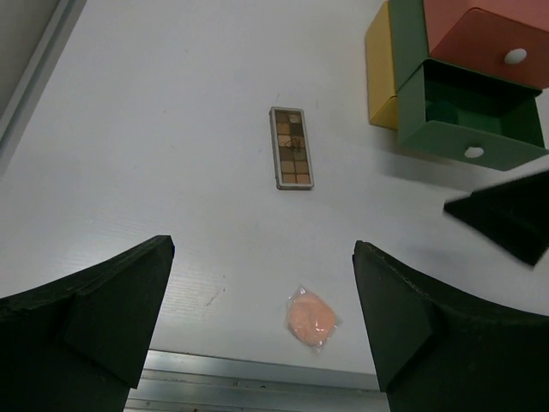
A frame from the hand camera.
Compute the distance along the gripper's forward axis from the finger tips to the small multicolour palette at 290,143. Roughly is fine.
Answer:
Roughly 30 centimetres.
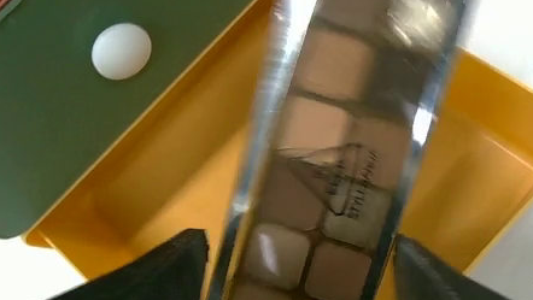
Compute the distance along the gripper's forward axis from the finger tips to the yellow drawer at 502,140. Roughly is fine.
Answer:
Roughly 9 centimetres.
